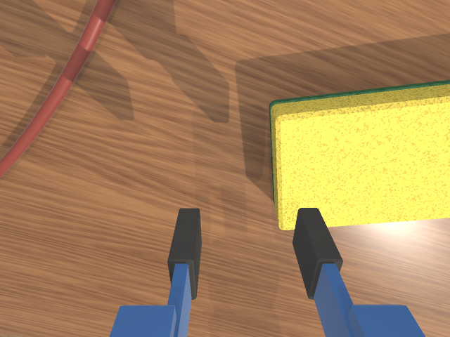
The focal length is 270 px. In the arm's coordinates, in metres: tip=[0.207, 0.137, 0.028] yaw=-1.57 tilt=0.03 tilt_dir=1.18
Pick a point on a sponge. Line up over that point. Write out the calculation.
Sponge: at (363, 155)
Spot straight below the gripper: (243, 167)
Gap right in the picture: about 0.054 m
Gap up in the picture: about 0.022 m
Picture right, in the arm's axes = (cos(yaw), sin(yaw)) = (cos(-1.57), sin(-1.57)) = (0.001, -1.000)
Picture up, in the arm's axes = (-sin(yaw), cos(yaw)) = (1.000, 0.001)
Move = gap right * picture right + gap up * picture up = 0.054 * (0.001, -1.000) + 0.022 * (1.000, 0.001) = (0.022, -0.054) m
Target = tip + move = (0.207, 0.137) + (0.022, -0.054) = (0.229, 0.083) m
Distance to move = sqrt(0.022^2 + (-0.054)^2) = 0.058 m
Lined up to begin with (within 0.02 m)? 0.058 >= 0.02, so no
